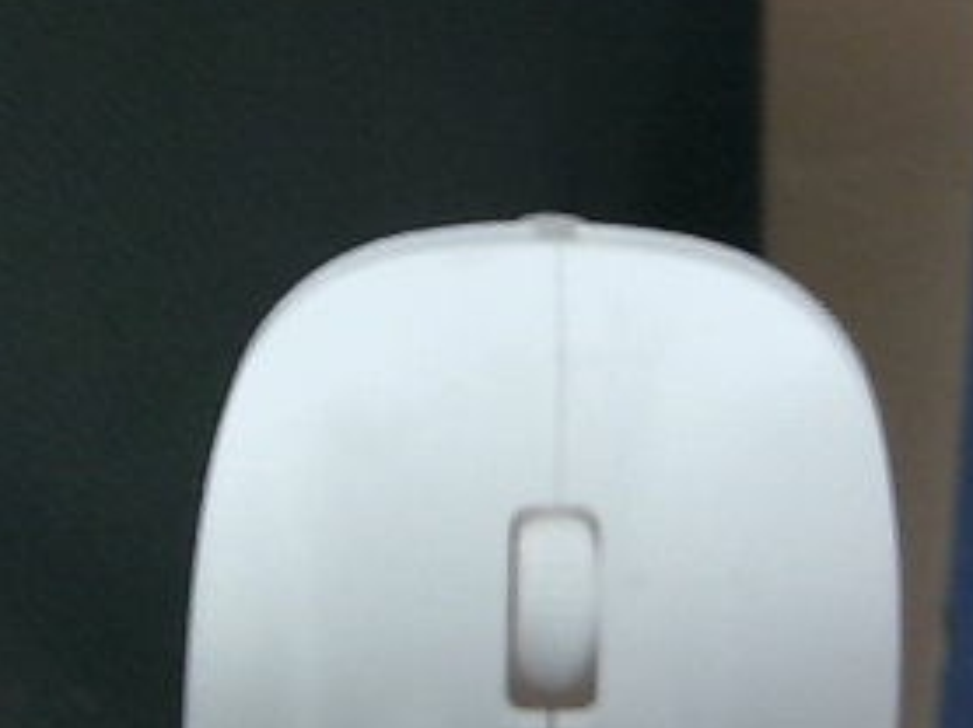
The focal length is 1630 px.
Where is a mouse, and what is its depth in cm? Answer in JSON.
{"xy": [544, 652], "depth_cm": 12.9}
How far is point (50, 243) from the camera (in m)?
0.192
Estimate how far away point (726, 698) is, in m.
0.130
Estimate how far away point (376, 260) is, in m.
0.129
